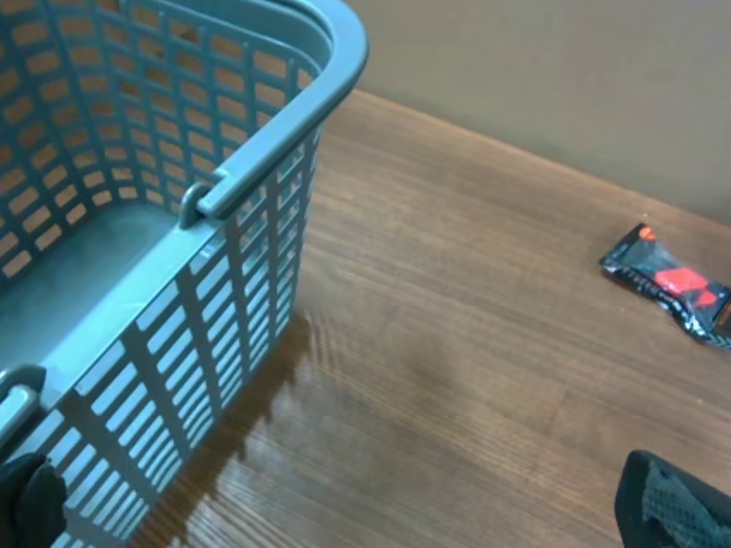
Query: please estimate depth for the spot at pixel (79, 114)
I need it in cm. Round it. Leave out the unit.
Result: 46
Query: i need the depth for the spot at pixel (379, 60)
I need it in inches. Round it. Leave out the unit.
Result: 28
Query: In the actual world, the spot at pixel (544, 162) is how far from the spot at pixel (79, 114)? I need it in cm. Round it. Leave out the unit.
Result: 50
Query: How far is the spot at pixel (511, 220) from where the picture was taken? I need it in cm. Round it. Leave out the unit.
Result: 61
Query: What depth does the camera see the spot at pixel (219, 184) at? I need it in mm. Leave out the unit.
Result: 226
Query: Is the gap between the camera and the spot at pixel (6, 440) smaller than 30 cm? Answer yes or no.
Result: Yes.
